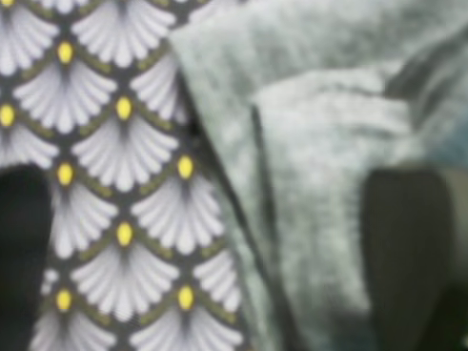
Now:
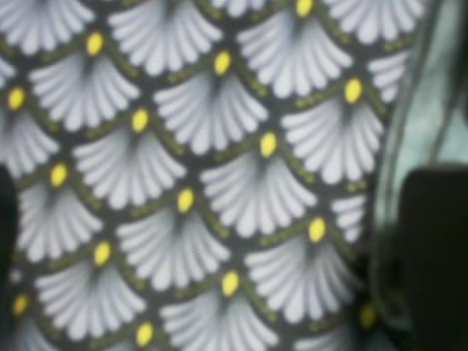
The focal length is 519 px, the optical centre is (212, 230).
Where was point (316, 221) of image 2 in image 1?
[61, 293]
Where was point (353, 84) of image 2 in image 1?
[63, 168]
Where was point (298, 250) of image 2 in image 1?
[52, 322]
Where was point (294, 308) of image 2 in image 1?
out of view
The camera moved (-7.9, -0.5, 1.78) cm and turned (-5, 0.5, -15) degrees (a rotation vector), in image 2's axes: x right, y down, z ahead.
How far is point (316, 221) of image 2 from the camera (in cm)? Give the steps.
In image 1: (61, 293)
Lens distortion: small
Corrected for the turn = (61, 293) rotated by (5, -0.5, 15) degrees = (51, 206)
Shift in x = 51 - 316 = -265 px
Pixels from centre = 51 - 212 = -161 px
Depth = (focal length · move right - pixels from centre · move ahead) / shift = (519 · (-7.9) - (-161) · 1.78) / (-265) = (-4100.1 - (-286.58)) / (-265) = -3813.52 / (-265) = 14.4 cm
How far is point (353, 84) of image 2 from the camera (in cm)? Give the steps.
In image 1: (63, 168)
Lens distortion: small
Corrected for the turn = (63, 168) rotated by (5, -0.5, 15) degrees = (83, 84)
Shift in x = 83 - 353 = -270 px
Pixels from centre = 83 - 212 = -129 px
Depth = (focal length · move right - pixels from centre · move ahead) / shift = (519 · (-7.9) - (-129) · 1.78) / (-270) = (-4100.1 - (-229.62)) / (-270) = -3870.48 / (-270) = 14.3 cm
